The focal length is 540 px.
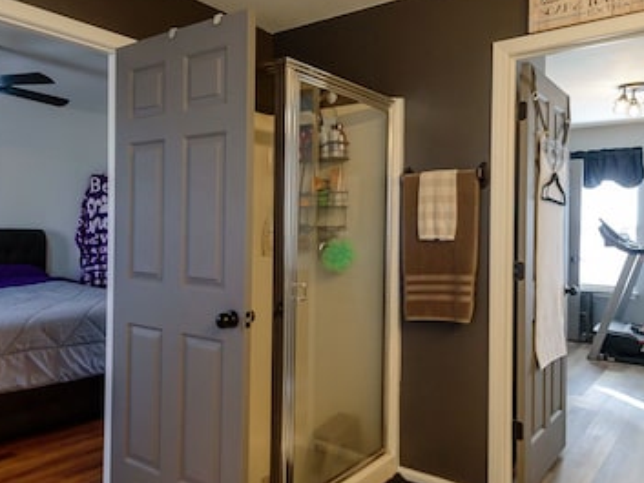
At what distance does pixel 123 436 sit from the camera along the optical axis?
2422 mm

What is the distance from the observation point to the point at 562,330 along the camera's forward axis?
293 cm

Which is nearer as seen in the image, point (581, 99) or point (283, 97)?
point (283, 97)

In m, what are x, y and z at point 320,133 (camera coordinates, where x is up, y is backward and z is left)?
(0.49, -2.48, 0.00)

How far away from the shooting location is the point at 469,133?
251 cm

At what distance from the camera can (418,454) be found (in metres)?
2.69

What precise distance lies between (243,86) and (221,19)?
0.28 m

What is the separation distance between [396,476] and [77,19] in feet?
8.39

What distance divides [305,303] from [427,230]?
67 cm

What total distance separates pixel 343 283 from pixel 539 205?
1.01 metres

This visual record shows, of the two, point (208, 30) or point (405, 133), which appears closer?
point (208, 30)

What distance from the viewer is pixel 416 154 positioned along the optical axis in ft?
8.78

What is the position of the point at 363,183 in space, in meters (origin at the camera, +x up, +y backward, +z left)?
(0.29, -2.70, -0.21)

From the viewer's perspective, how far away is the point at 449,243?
249 centimetres

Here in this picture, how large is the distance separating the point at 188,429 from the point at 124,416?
1.43 feet

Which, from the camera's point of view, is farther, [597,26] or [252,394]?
[252,394]

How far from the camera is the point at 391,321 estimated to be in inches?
108

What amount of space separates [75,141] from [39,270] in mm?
1404

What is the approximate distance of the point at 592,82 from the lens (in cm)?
433

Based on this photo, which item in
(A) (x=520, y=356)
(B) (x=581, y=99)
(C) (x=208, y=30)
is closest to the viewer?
(C) (x=208, y=30)

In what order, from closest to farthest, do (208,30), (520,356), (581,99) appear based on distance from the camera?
(208,30), (520,356), (581,99)

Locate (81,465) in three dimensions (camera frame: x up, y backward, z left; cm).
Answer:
(-120, -295, 128)

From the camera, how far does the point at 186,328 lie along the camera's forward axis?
7.04 feet
